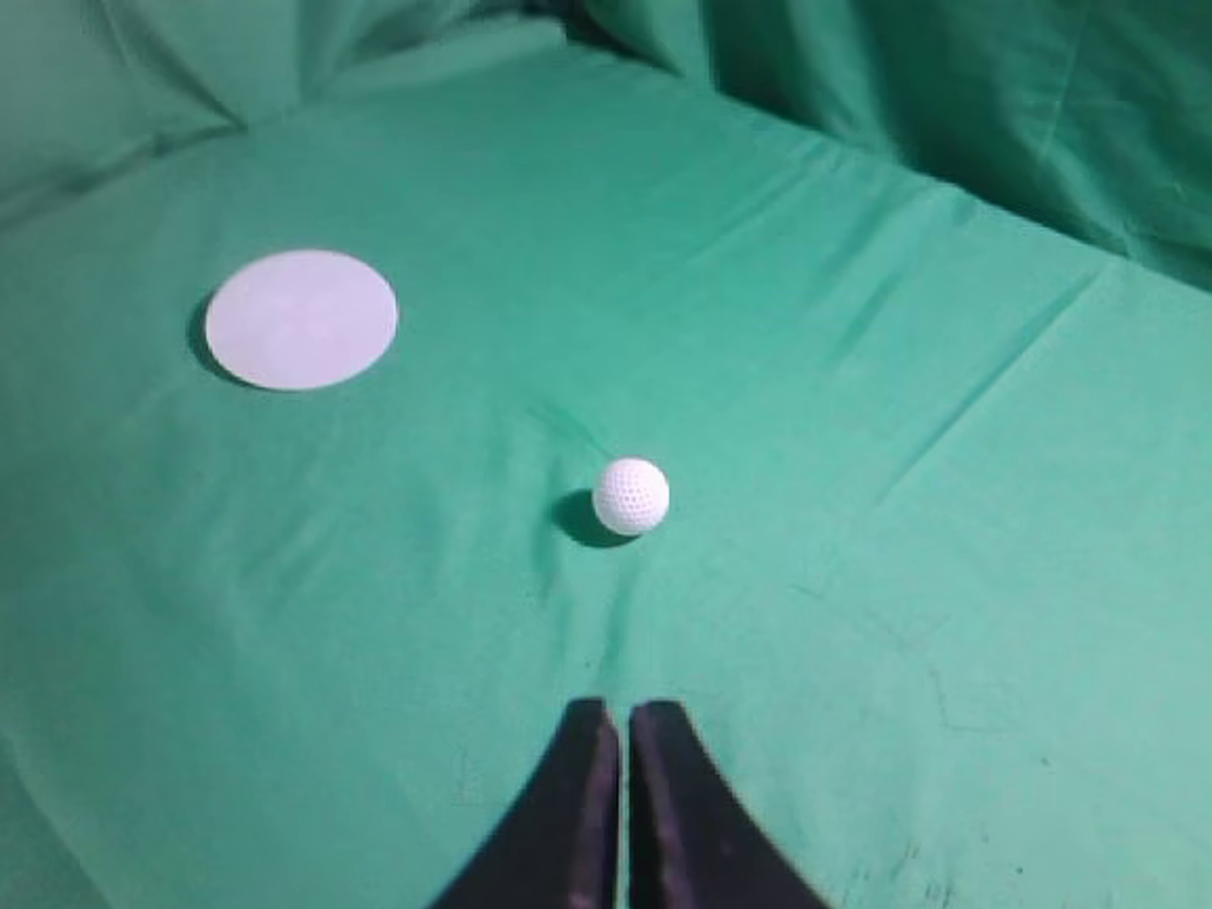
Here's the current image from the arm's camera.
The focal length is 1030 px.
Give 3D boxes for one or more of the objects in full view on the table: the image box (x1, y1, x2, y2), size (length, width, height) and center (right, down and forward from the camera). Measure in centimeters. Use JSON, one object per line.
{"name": "white golf ball", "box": [593, 457, 669, 537], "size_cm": [3.8, 3.0, 3.9], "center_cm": [1.4, 2.7, 53.3]}

